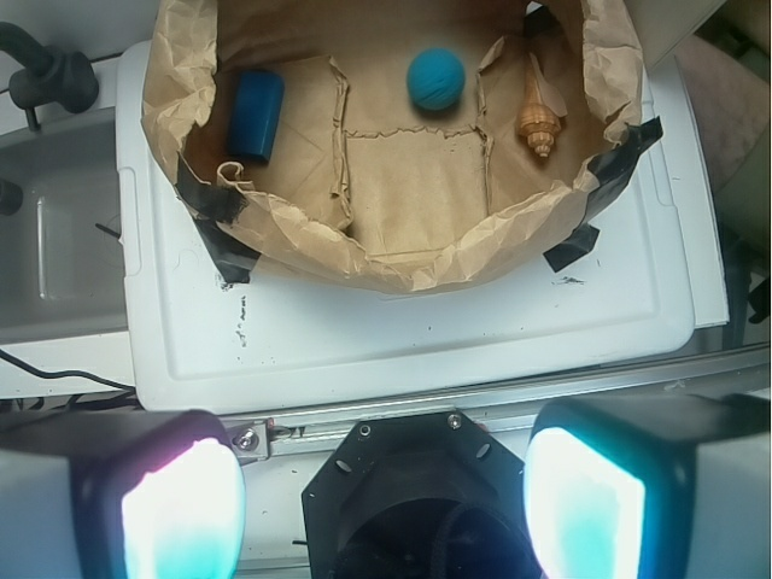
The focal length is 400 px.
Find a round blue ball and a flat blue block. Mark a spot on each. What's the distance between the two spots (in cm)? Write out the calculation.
Round blue ball: at (436, 80), depth ≈ 27.0 cm
Flat blue block: at (253, 112), depth ≈ 28.7 cm
Difference in the image plane ≈ 13.1 cm
Depth difference = 28.7 - 27.0 = 1.7 cm
Distance = sqrt(difference in the image plane^2 + depth difference^2) = sqrt(13.1^2 + 1.7^2) = 13.2 cm
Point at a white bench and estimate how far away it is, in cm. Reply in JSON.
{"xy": [398, 339], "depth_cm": 28.7}
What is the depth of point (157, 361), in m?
0.29
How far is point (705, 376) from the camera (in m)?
0.28
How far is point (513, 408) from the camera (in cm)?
28.0
